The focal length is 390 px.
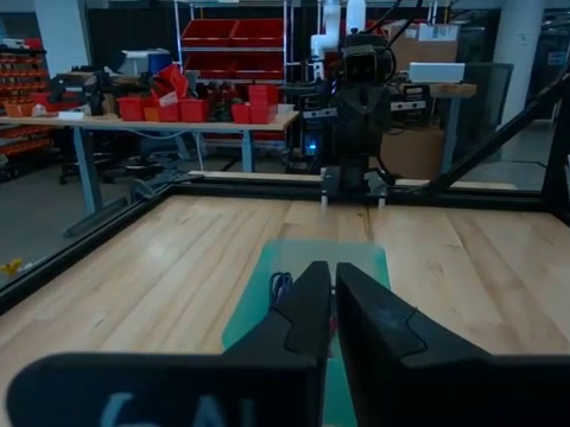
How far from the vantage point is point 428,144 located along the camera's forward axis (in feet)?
7.680

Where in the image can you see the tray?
[259,295]

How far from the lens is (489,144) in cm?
66.7

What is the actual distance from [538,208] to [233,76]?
361.4 cm

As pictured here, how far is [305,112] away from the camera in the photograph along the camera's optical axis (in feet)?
1.836

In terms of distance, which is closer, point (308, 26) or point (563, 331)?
point (563, 331)

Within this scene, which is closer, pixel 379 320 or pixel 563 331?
pixel 379 320

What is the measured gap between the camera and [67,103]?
8.913 feet

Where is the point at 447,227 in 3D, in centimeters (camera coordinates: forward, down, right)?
(62.4, 2.3, 26.9)

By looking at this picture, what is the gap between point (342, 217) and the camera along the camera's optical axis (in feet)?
2.190

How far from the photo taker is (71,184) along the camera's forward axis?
391.7 centimetres

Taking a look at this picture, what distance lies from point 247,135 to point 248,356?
2.612m

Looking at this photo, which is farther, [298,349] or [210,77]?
[210,77]

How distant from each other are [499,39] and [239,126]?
3.466 meters

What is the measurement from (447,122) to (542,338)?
2174mm

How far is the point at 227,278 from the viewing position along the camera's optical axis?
480 mm

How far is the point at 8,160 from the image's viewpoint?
410.3 centimetres

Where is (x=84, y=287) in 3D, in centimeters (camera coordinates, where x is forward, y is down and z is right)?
(46.3, 8.8, -23.6)
